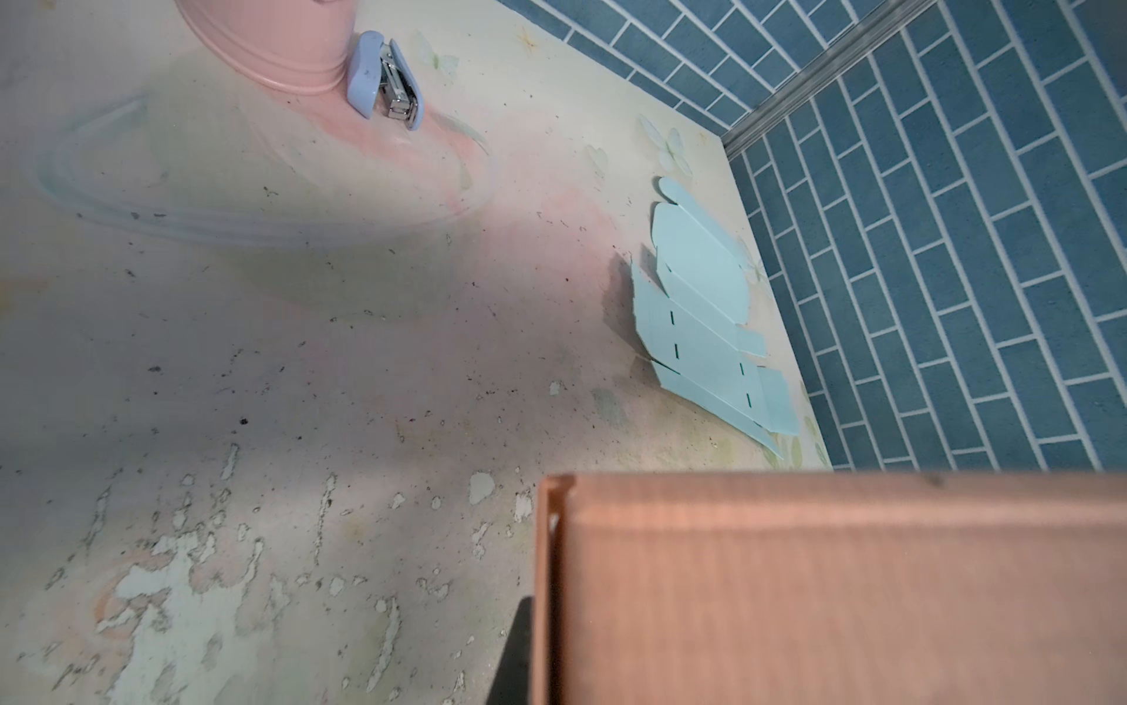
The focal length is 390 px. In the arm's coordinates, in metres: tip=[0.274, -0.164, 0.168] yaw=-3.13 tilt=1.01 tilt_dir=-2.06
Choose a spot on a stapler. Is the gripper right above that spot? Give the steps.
Stapler: at (385, 79)
Going straight down, the gripper lands at: (362, 583)
Error right in the image ≈ -0.039 m, after correcting for the viewing angle (in raw pixels, the point is right of the landing spot)
Error up in the image ≈ 0.311 m
Image right, in the arm's axes = (cos(yaw), sin(yaw)) = (cos(-3.13), sin(-3.13)) = (-1.000, -0.012)
Image up, in the arm's axes = (-sin(yaw), cos(yaw)) = (0.012, -1.000)
Move = error right · image right + error up · image up = -0.039 · (-1.000, -0.012) + 0.311 · (0.012, -1.000) = (0.043, -0.311) m
Goal = tip + move = (0.274, -0.164) + (0.043, -0.311) = (0.317, -0.475) m
Length of the move = √(0.043² + (-0.311)²) = 0.314 m
Lined up (within 0.02 m)? 0.314 ≥ 0.02, so no
